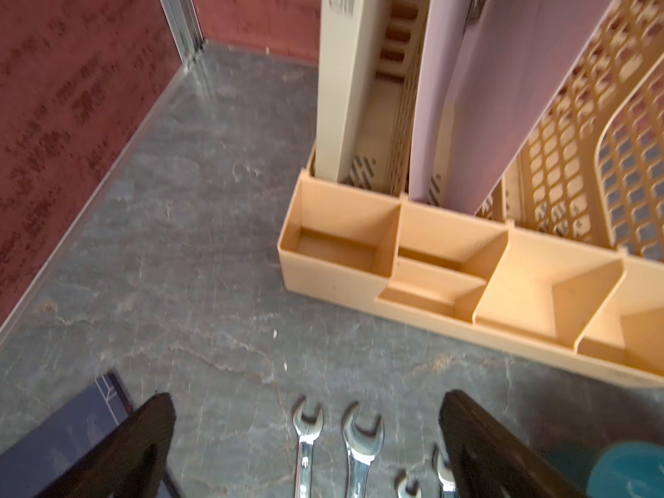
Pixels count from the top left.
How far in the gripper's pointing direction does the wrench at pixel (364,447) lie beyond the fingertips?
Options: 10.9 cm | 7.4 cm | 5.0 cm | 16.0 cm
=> 7.4 cm
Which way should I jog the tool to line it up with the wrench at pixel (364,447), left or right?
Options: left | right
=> right
